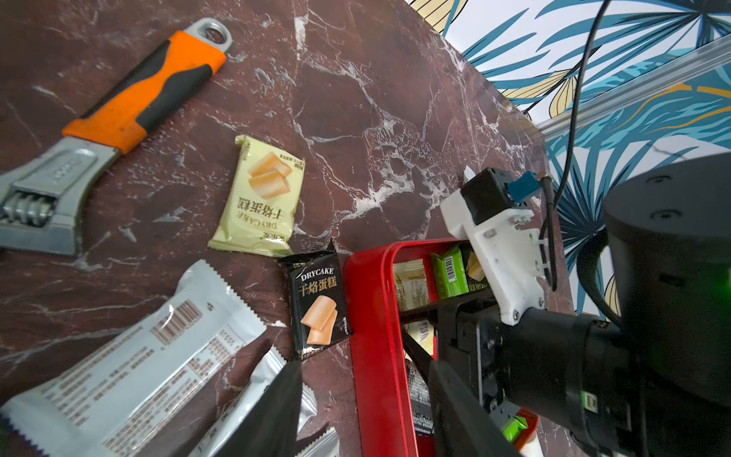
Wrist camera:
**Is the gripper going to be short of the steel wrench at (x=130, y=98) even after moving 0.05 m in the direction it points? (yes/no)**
yes

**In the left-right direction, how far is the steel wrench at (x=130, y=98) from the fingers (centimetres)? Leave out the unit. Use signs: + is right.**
-13.2

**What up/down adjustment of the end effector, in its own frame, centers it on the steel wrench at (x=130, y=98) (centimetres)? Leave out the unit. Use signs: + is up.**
8.4

